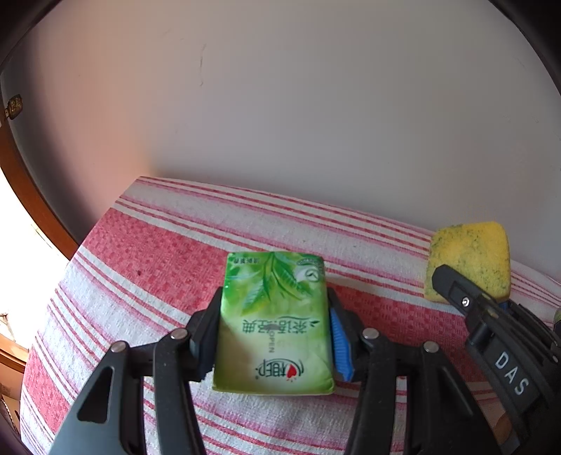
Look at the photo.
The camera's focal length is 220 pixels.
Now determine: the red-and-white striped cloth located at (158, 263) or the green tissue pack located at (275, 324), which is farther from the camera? the red-and-white striped cloth
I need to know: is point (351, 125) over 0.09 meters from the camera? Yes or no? yes
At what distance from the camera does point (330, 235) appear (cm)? 19.6 centimeters
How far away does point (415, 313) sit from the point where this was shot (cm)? 13.8 centimeters
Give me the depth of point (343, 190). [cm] 23.1 centimeters
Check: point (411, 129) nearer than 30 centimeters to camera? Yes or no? yes
